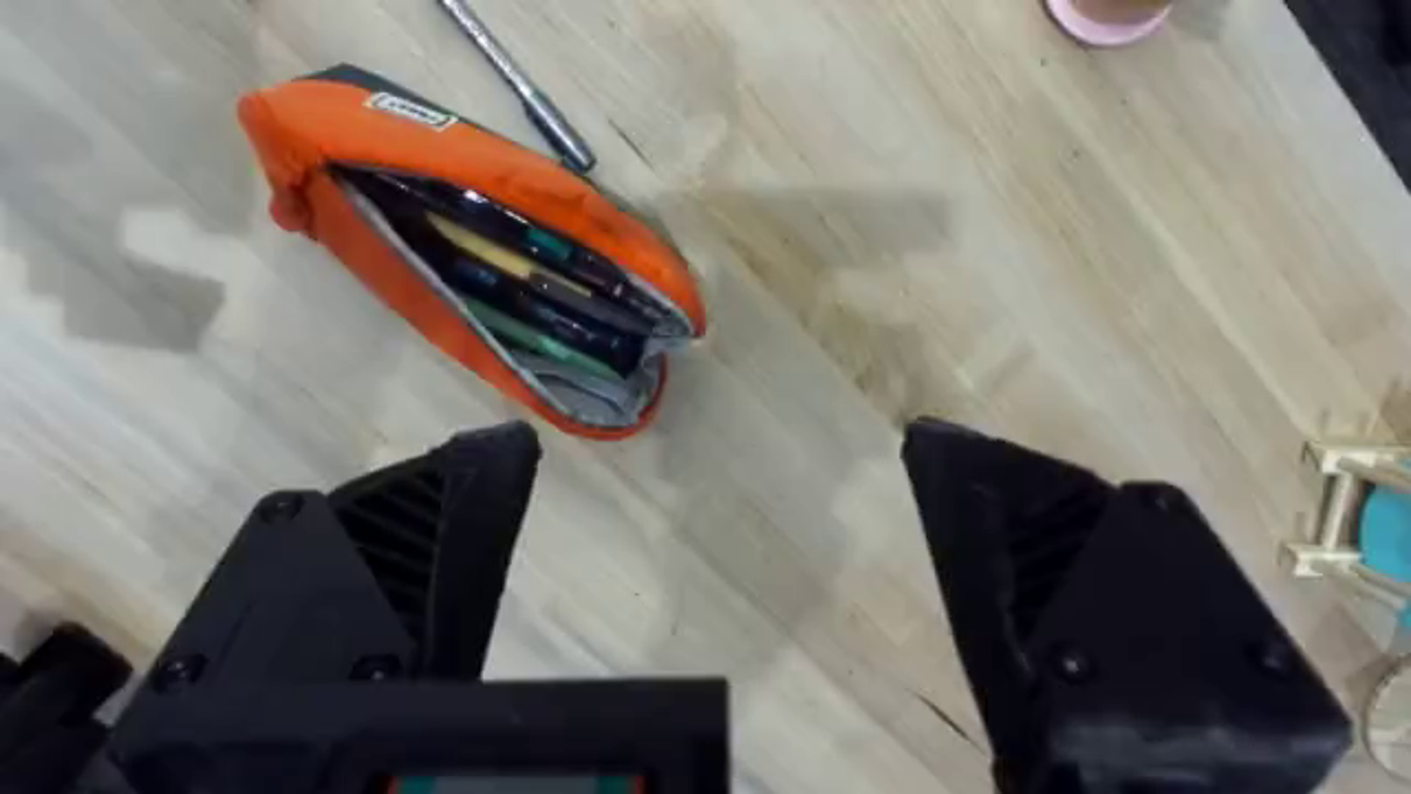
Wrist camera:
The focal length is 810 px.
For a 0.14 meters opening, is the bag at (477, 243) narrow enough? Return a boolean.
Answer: true
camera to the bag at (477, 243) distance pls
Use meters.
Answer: 0.394 meters
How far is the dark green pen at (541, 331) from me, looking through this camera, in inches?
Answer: 16.2 inches
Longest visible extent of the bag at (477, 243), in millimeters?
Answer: 221 millimeters
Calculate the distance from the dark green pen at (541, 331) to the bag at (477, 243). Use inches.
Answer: 2.1 inches
